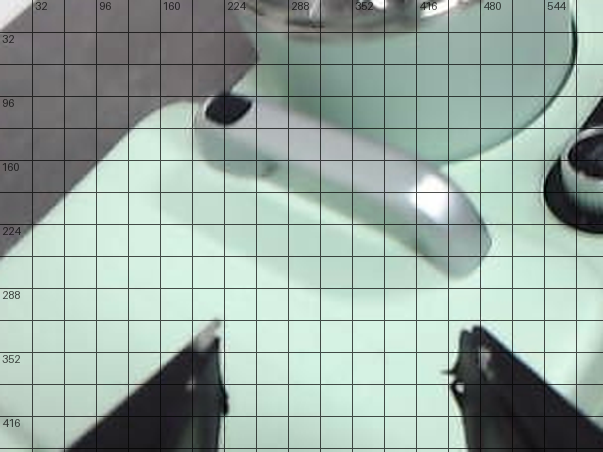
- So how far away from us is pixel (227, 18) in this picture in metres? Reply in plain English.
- Pixel (227, 18) sits about 0.639 metres away.
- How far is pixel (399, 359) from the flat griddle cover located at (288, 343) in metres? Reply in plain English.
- Close to 0.045 metres.
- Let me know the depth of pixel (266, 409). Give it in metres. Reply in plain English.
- Roughly 0.327 metres from the viewpoint.
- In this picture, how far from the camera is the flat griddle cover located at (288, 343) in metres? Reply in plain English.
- I'd estimate 0.342 metres.
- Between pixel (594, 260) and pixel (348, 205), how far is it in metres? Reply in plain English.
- Just about 0.100 metres.
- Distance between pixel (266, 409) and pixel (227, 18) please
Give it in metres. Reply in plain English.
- My estimate is 0.381 metres.
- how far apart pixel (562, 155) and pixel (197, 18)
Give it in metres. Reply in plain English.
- Around 0.362 metres, point to point.
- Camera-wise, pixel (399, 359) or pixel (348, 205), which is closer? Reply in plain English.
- Should be pixel (399, 359).
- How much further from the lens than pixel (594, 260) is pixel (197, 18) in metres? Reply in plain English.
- 0.297 metres farther.
